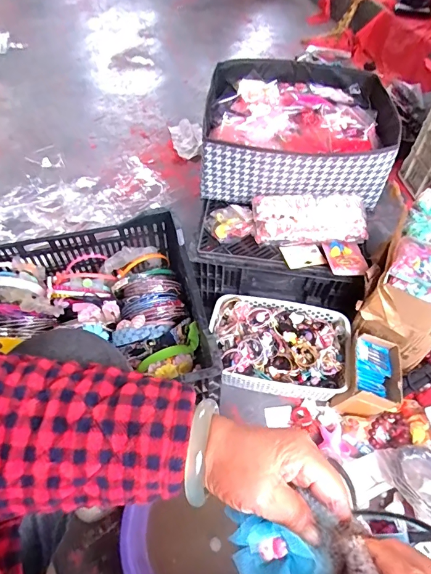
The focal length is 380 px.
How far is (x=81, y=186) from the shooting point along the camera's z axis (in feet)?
3.641

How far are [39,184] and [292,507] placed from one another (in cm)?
113.4

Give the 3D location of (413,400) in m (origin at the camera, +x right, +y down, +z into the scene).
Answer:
(0.428, 0.244, 0.813)

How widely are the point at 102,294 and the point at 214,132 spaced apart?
0.426m

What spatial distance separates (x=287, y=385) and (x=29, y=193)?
922mm

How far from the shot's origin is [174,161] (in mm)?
1296

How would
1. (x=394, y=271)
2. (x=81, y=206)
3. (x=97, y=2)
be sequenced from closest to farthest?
1. (x=394, y=271)
2. (x=81, y=206)
3. (x=97, y=2)

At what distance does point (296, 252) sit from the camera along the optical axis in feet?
2.705

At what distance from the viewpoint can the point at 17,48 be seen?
1.797m

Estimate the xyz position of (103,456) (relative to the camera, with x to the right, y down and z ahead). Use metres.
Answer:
(-0.077, 0.117, 0.262)

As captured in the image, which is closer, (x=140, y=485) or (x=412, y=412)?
(x=140, y=485)

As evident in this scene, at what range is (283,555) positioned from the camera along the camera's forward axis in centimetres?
25.2

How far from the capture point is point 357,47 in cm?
169.0

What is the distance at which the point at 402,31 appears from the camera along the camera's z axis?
1.484m

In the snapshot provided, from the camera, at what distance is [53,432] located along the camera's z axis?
0.262 metres

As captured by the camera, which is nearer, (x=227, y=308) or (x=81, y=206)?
(x=227, y=308)

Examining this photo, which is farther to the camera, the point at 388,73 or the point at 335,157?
the point at 388,73

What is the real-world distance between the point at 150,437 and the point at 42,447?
73 mm

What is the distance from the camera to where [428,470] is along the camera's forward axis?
728mm

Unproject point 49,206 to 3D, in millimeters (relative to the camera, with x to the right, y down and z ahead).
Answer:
(-489, -238, 1127)

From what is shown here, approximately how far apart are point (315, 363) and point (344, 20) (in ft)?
5.821

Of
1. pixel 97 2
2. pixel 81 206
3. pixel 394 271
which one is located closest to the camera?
pixel 394 271

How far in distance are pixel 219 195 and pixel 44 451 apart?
2.366 feet
